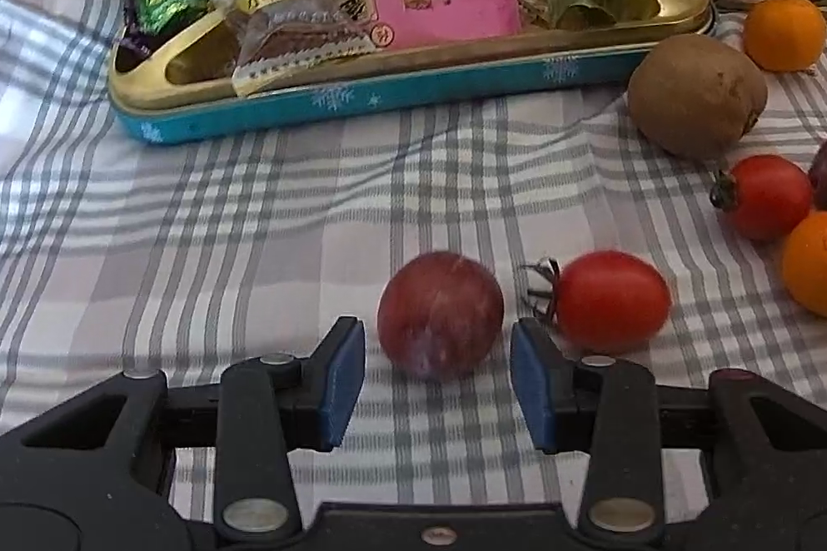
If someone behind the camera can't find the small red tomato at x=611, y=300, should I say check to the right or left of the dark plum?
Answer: right
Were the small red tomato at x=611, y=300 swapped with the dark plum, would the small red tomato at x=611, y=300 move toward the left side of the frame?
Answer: yes
